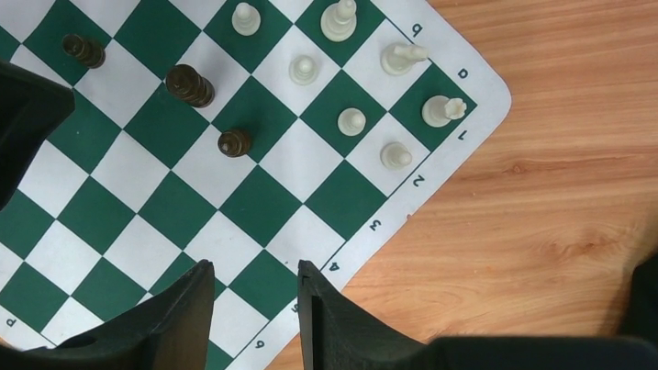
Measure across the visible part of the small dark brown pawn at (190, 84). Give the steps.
Actual span ≈ 1.5 cm
Edges: (181, 99), (198, 73)
Apparent span = √((198 − 181)² + (99 − 73)²) = 31 px
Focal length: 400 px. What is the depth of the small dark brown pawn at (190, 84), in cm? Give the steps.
Depth = focal length × actual span ÷ apparent span = 400 × 1.5 ÷ 31 = 19.4 cm
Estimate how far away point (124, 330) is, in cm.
8.2
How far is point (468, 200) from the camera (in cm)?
24.5
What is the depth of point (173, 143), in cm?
24.0
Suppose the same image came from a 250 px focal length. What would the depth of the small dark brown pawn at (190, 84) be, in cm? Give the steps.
Depth = focal length × actual span ÷ apparent span = 250 × 1.5 ÷ 31 = 12.1 cm
